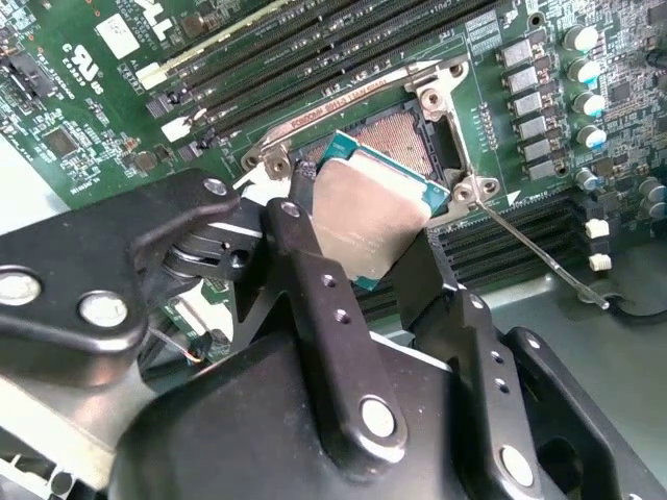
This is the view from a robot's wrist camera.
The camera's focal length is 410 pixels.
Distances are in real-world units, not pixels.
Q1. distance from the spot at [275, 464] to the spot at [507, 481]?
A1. 0.036 meters.

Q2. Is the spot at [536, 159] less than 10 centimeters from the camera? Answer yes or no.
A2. No.

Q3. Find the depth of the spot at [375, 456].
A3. 0.057 meters.

